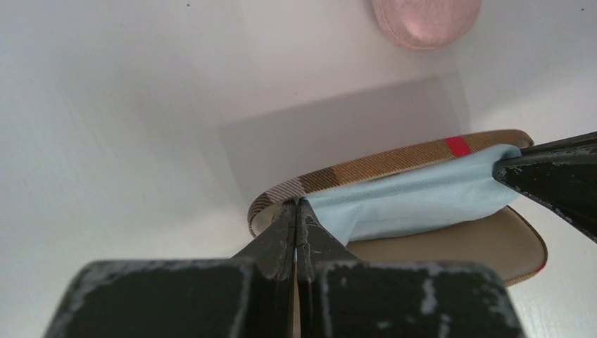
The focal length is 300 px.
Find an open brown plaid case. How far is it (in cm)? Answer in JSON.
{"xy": [450, 243], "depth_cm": 17.5}
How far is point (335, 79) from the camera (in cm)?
18.9
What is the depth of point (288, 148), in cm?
18.7
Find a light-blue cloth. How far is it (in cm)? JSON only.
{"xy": [416, 201], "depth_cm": 16.7}
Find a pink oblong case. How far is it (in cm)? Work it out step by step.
Pixel: (426, 21)
Edge pixels: (378, 25), (472, 25)
Size in the image = 472 - 378 = 94 px
Actual size ≈ 5.4 cm
Distance = focal length × actual size / size in the image = 300 × 5.4 / 94 = 17.2 cm
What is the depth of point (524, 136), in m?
0.15
